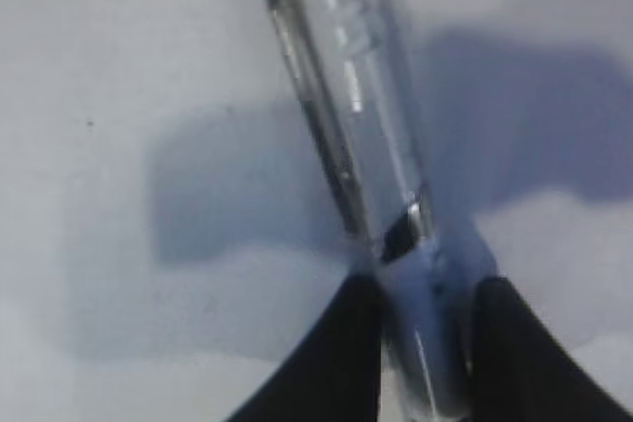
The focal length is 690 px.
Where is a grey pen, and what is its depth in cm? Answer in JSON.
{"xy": [329, 4], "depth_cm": 9.8}
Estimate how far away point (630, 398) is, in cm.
12.8
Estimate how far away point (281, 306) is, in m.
0.116
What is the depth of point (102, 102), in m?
0.104
